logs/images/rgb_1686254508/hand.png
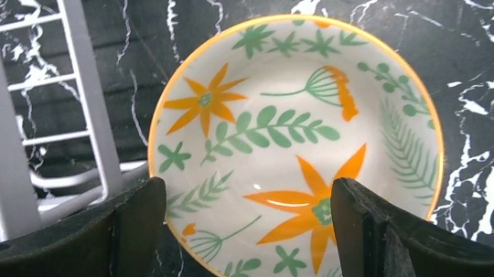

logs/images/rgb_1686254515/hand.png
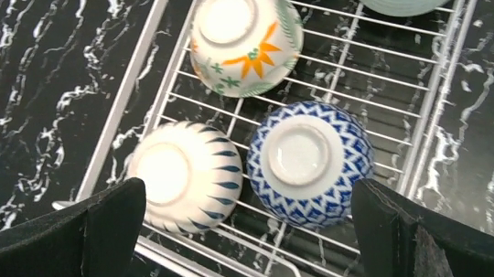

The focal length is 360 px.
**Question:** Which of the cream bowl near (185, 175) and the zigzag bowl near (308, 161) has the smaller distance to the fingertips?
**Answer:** the zigzag bowl

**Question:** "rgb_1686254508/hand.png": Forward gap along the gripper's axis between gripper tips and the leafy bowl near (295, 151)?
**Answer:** 1.3 inches

